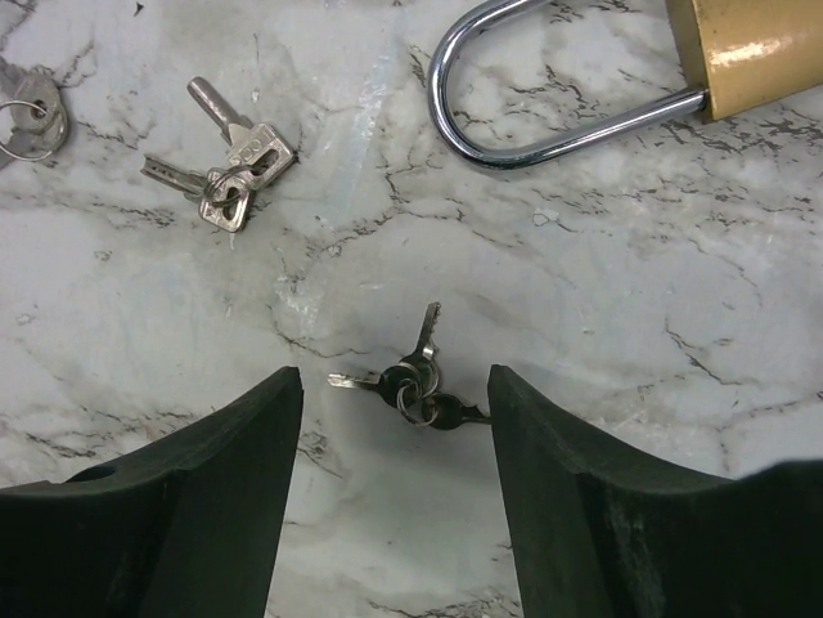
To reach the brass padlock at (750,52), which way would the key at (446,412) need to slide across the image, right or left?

Right

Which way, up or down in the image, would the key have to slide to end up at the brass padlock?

Up

